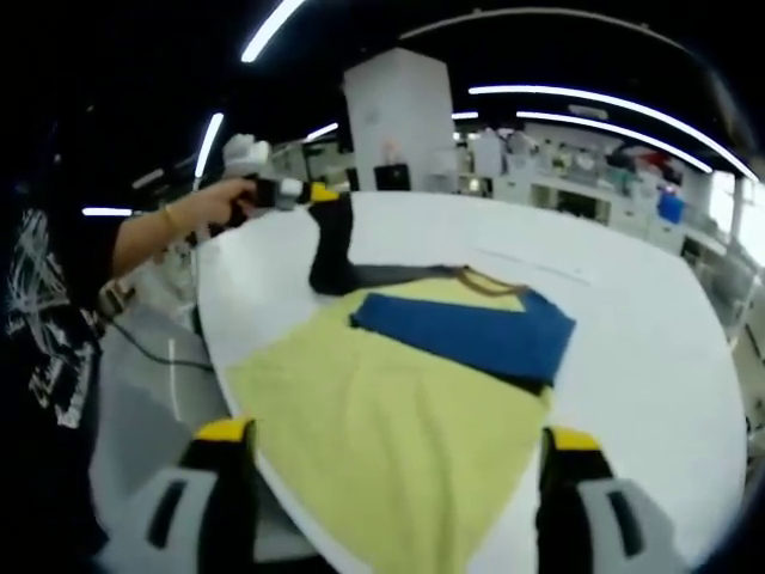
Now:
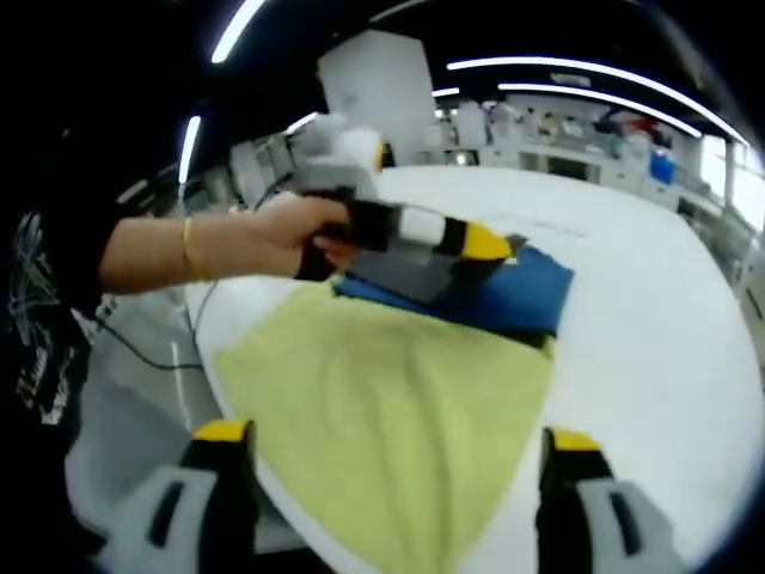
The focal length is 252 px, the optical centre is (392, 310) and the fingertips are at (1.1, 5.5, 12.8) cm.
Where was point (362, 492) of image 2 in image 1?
[371, 507]
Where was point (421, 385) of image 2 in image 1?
[427, 418]
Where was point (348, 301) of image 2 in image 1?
[363, 333]
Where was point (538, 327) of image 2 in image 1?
[537, 376]
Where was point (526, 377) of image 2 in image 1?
[524, 422]
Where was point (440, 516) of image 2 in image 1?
[443, 530]
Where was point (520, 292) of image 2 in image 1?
[523, 339]
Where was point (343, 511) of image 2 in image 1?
[352, 522]
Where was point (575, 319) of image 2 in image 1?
[571, 368]
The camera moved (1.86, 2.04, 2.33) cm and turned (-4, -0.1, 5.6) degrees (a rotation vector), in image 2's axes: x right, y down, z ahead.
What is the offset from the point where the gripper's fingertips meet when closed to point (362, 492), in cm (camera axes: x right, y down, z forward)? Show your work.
Match in image 1: (371, 507)
Lens distortion: too large to triangulate
Estimated depth ≈ 14.4 cm
Right of the camera ≈ -2.1 cm
Down from the camera ≈ 13.0 cm
Offset = (right, down, depth) - fingertips = (-2.1, 13.0, 14.4) - (1.1, 5.5, 12.8) = (-3.2, 7.5, 1.6) cm
Would closing now pinch that exact spot? no
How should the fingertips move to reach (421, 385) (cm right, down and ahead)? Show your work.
Match in image 1: (427, 418)
Lens distortion: too large to triangulate
Estimated depth ≈ 20.8 cm
Right of the camera ≈ 2.5 cm
Down from the camera ≈ 6.5 cm
Offset = (right, down, depth) - fingertips = (2.5, 6.5, 20.8) - (1.1, 5.5, 12.8) = (1.4, 1.0, 8.0) cm
Would closing now pinch that exact spot? no
